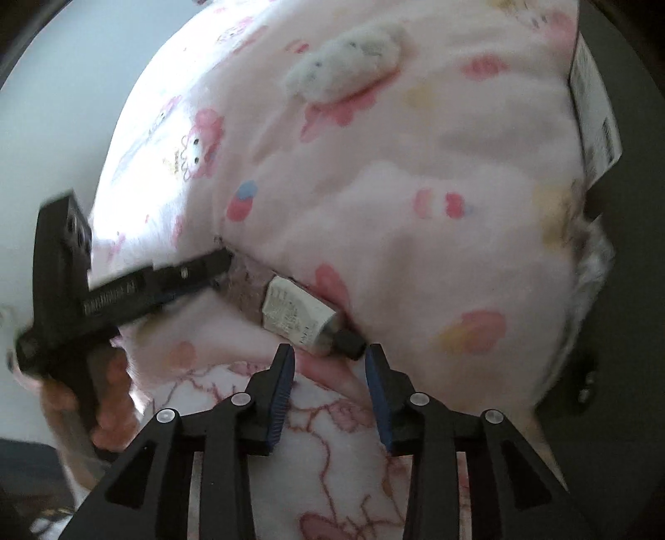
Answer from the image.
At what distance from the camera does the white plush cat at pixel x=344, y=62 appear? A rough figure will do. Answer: about 12 cm
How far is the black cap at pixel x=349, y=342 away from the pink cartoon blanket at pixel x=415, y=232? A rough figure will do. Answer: about 6 cm
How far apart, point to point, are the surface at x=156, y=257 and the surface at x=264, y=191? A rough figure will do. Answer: about 15 cm
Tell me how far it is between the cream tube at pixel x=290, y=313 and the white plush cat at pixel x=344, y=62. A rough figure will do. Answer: about 16 cm
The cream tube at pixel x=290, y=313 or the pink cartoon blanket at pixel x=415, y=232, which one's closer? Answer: the pink cartoon blanket
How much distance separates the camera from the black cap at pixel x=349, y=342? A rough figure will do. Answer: about 12 cm
